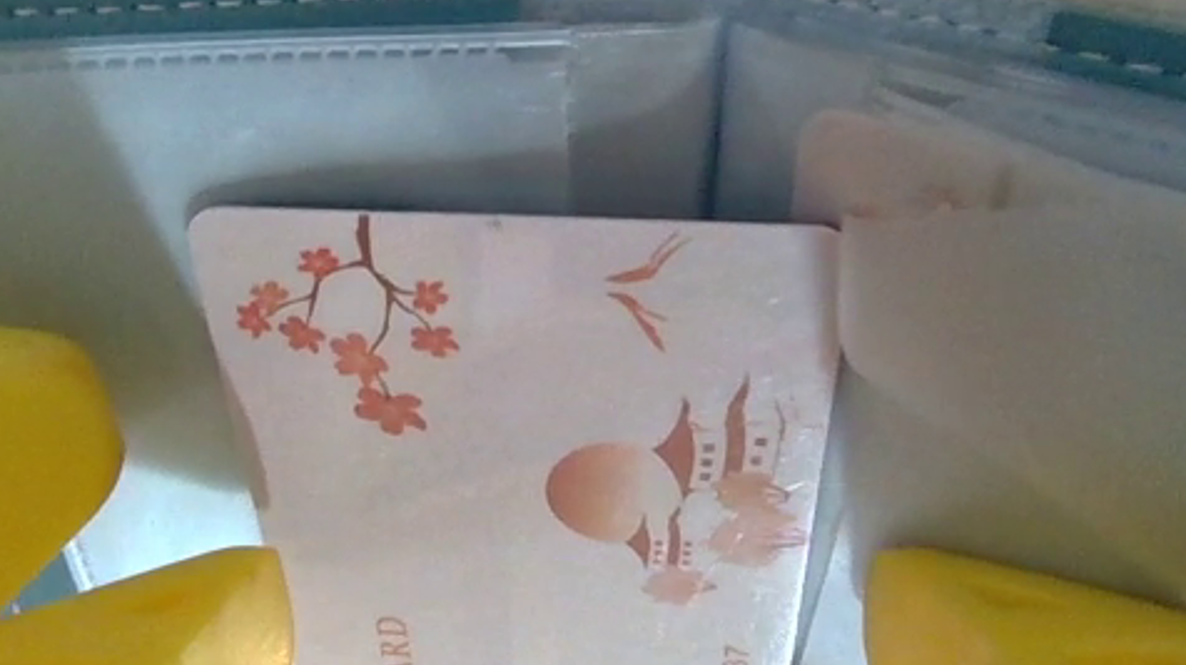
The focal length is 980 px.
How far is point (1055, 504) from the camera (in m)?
0.075
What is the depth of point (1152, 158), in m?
0.062
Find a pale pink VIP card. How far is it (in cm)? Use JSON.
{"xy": [541, 432], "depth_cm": 8.8}
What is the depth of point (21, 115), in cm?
8.3
